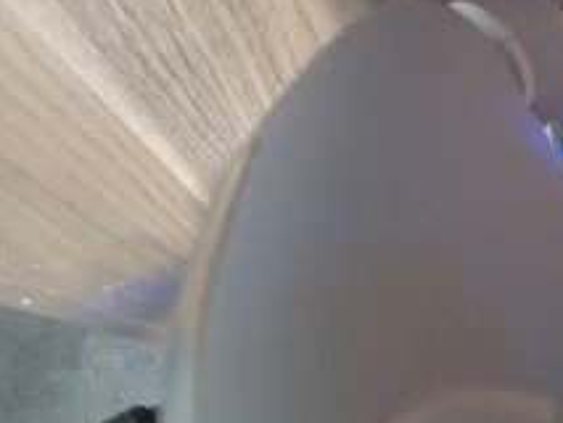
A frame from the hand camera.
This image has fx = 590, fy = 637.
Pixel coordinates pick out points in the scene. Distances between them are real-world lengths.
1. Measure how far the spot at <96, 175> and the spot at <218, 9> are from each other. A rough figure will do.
9 cm
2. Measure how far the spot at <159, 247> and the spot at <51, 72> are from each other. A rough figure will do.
14 cm
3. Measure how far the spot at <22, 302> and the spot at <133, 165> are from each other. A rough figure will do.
14 cm
